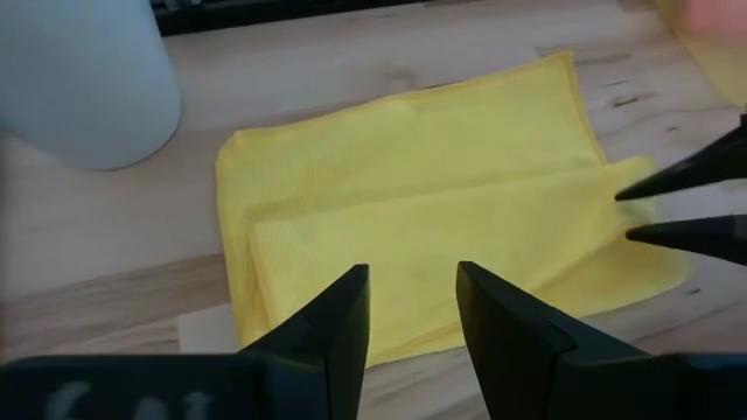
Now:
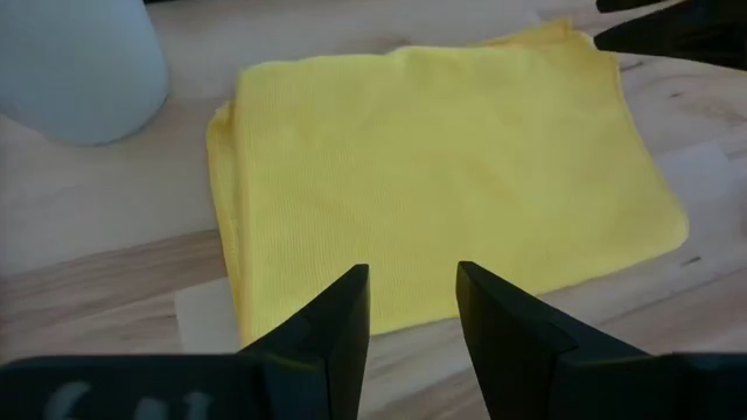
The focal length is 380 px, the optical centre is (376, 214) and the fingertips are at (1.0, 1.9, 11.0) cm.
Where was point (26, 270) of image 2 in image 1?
[31, 292]
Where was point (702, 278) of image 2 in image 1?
[704, 310]
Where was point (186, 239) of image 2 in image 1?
[191, 264]
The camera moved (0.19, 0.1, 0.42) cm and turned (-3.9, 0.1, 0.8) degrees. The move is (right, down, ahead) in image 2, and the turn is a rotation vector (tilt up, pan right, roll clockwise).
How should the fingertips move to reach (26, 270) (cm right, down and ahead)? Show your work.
Match in image 1: (31, 292)
Lens distortion: small
Without the rotation = (31, 292) rotated by (3.9, -0.1, -0.8) degrees = (35, 270)
Shift in x = 35 - 26 = 9 px, too small to triangulate
Estimated depth: about 22.1 cm
Right of the camera: about -20.7 cm
Down from the camera: about 3.3 cm
Offset = (right, down, depth) - fingertips = (-20.7, 3.3, 22.1) - (1.0, 1.9, 11.0) = (-21.7, 1.4, 11.1) cm
Would the fingertips close on that exact spot? no
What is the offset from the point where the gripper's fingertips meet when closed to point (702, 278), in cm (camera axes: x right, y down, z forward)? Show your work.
Match in image 1: (704, 310)
Lens distortion: small
Without the rotation = (704, 310) rotated by (3.9, -0.1, -0.8) degrees = (699, 278)
Shift in x = 699 - 702 = -3 px, too small to triangulate
Estimated depth: about 26.3 cm
Right of the camera: about 22.9 cm
Down from the camera: about 4.5 cm
Offset = (right, down, depth) - fingertips = (22.9, 4.5, 26.3) - (1.0, 1.9, 11.0) = (21.9, 2.6, 15.3) cm
Would the fingertips close on that exact spot? no
